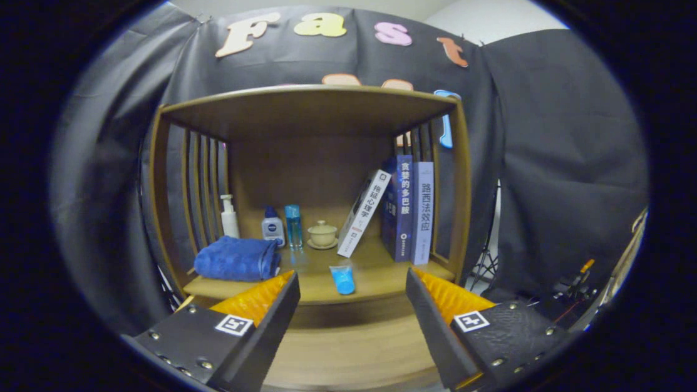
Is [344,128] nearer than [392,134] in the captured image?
Yes

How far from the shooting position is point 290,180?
600mm

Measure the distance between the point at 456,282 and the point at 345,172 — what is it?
462 millimetres

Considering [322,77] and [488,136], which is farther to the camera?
[488,136]

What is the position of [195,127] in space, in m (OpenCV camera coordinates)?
(-0.352, -0.178, 0.344)

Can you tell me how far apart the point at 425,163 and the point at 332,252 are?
333 millimetres

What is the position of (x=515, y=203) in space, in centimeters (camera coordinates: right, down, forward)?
(85.6, 4.3, 79.5)

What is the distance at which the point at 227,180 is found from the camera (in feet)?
1.769

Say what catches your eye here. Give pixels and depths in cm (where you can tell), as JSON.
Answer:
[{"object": "drawer", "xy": [349, 350]}, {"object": "blue tube", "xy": [343, 279], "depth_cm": 32.5}, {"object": "countertop", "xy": [381, 272], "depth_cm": 38.3}]

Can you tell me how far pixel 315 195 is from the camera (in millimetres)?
615

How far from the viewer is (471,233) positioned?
0.873 m

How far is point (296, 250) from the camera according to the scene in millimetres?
525

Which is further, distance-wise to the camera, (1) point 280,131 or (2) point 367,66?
(2) point 367,66

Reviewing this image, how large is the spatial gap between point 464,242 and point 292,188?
1.602 feet

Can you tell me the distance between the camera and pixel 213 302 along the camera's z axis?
263mm

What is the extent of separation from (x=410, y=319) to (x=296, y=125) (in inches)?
22.34

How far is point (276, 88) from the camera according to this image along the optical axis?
261 mm

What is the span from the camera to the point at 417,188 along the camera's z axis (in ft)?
1.287
